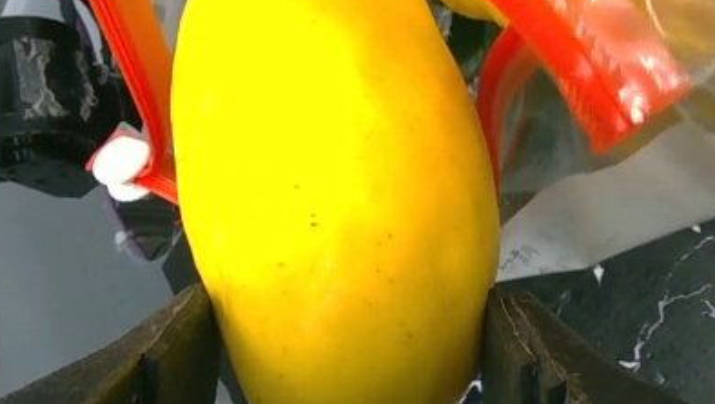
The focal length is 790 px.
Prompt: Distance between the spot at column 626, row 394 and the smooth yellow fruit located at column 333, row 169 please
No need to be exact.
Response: Roughly 2 inches in a straight line.

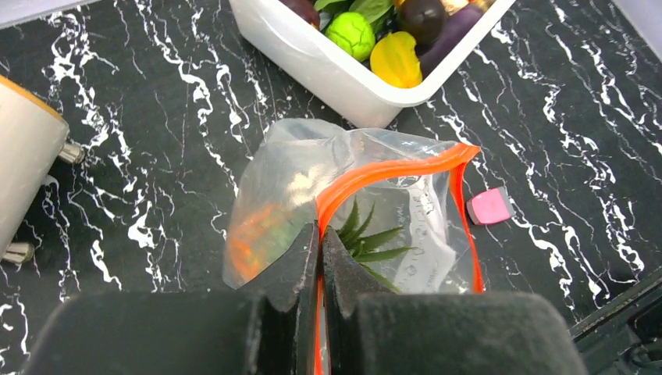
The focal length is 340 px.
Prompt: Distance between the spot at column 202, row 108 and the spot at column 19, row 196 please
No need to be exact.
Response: Roughly 9 inches in a straight line.

